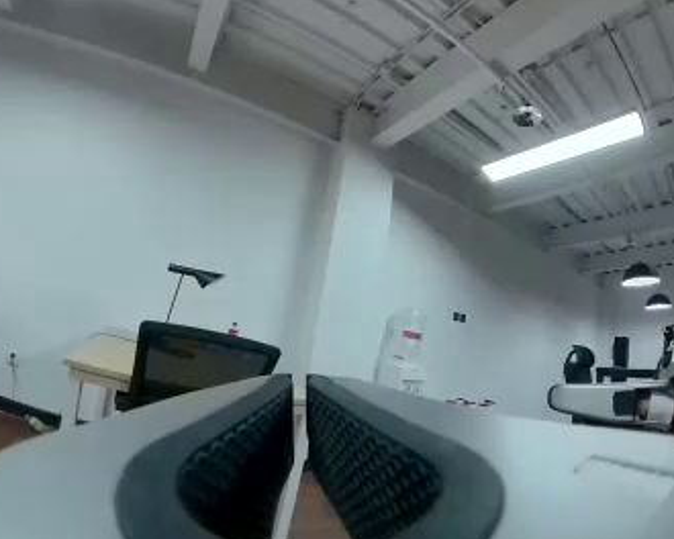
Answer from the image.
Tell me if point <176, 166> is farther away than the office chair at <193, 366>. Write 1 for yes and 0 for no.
1

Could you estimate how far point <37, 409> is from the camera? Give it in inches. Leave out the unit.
55.6

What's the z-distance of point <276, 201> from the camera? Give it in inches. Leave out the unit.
92.7

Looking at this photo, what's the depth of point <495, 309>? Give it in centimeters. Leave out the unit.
375.2

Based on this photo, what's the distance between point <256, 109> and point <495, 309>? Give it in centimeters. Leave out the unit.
355.2

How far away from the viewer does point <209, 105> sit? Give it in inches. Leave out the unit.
81.3

